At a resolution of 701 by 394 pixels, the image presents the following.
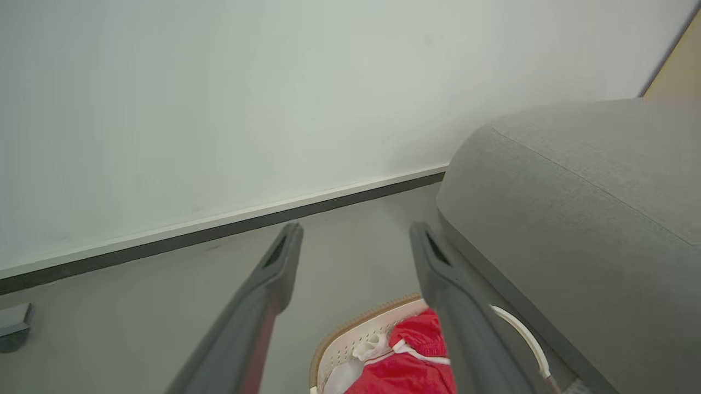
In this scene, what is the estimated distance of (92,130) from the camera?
1.378 feet

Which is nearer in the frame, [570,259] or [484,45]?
[570,259]

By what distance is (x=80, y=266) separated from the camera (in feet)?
1.759

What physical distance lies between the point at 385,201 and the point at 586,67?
0.874 metres

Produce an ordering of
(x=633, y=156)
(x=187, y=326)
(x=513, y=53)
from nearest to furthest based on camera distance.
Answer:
1. (x=633, y=156)
2. (x=187, y=326)
3. (x=513, y=53)

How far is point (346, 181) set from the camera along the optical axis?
744mm

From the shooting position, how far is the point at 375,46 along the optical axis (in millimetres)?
545

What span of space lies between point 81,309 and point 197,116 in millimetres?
445

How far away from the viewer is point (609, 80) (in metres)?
1.009

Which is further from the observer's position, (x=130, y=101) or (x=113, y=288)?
(x=113, y=288)

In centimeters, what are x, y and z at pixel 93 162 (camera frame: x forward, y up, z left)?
(44.7, 8.5, 45.2)

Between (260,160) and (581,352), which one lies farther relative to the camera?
(260,160)

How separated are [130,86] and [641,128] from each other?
0.871 meters

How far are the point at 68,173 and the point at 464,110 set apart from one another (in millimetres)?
918

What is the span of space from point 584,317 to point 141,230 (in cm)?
83.6

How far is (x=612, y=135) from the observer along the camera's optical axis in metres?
0.428

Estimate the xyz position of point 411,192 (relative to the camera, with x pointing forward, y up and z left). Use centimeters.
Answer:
(86.3, 5.7, -19.7)

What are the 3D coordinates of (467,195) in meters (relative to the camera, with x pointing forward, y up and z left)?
(0.549, 0.032, -0.243)

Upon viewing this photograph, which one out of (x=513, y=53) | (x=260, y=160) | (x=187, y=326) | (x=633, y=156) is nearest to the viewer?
(x=633, y=156)

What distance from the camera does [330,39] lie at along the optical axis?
0.499m

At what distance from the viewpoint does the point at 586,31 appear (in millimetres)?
775

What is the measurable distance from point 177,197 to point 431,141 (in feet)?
2.214

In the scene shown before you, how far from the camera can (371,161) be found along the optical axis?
737mm
